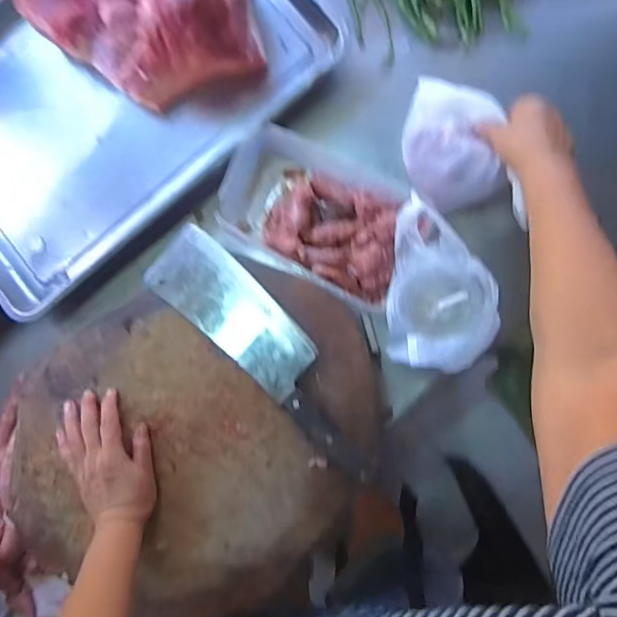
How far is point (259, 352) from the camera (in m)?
0.57
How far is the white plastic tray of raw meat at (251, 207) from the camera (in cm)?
65.7
